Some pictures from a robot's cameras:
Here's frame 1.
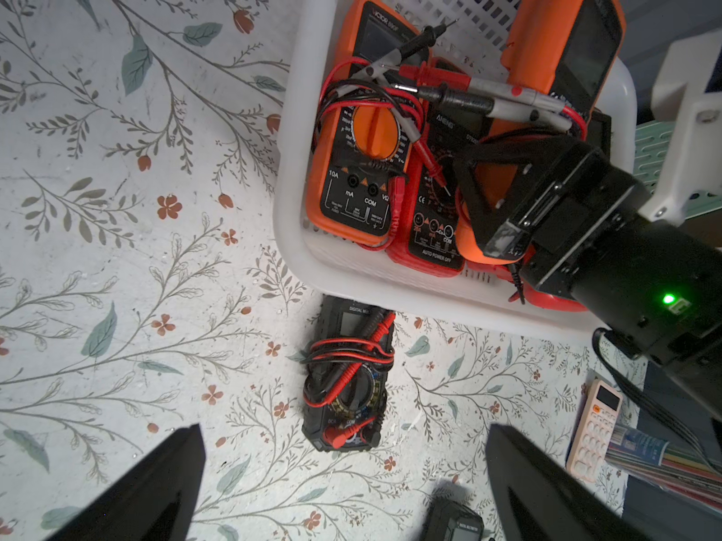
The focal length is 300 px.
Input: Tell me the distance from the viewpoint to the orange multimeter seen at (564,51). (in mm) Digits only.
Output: 212
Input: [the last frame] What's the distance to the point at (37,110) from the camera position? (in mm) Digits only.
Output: 173
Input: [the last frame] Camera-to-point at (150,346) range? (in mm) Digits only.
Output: 205
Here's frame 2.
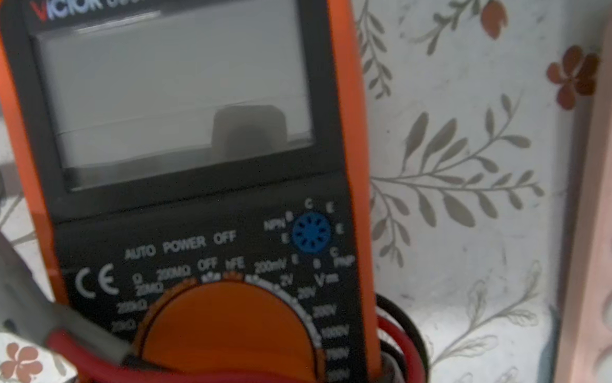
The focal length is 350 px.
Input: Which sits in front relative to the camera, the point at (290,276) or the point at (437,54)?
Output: point at (290,276)
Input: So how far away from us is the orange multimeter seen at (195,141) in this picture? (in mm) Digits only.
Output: 75
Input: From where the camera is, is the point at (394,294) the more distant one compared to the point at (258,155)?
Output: yes
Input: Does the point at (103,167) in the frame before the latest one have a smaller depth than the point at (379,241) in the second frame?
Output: no
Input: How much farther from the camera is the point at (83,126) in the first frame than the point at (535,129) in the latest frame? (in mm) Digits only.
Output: 53
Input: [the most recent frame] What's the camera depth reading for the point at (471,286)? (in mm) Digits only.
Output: 134
